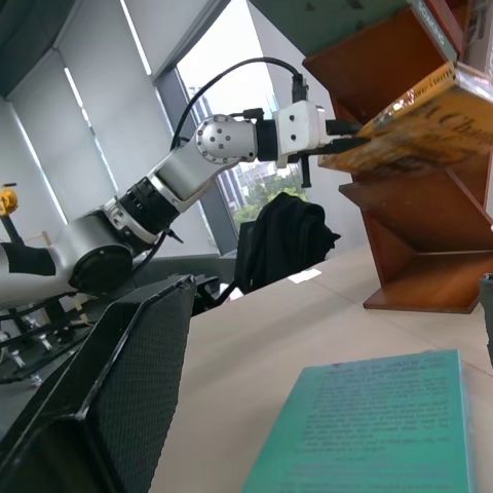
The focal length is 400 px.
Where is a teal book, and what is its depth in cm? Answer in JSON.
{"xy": [372, 425], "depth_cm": 29.8}
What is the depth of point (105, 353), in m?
0.065
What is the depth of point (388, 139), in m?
0.396
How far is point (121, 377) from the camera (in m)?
0.064
